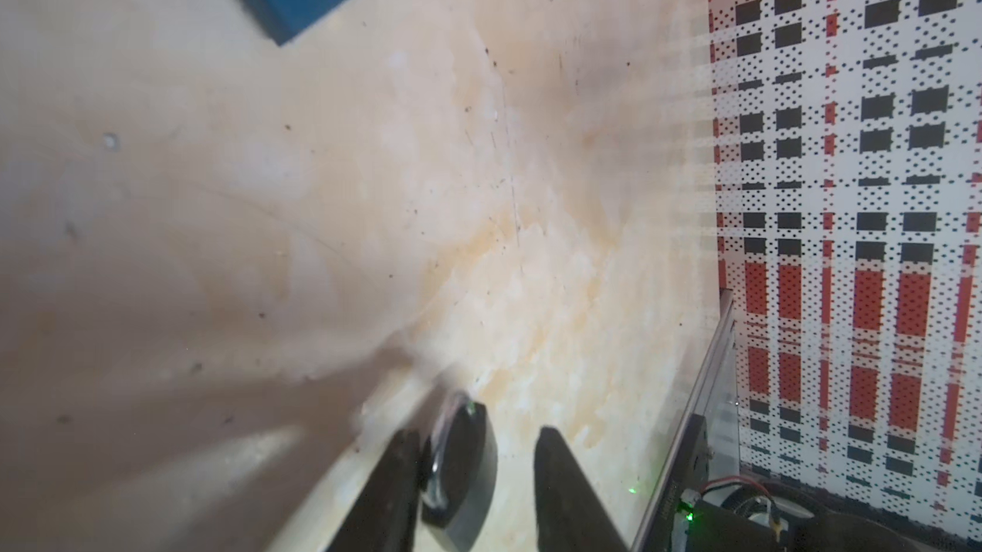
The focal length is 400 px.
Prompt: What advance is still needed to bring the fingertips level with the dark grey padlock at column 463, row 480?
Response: 0.3 in

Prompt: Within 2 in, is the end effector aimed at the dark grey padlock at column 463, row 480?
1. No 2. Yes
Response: 2

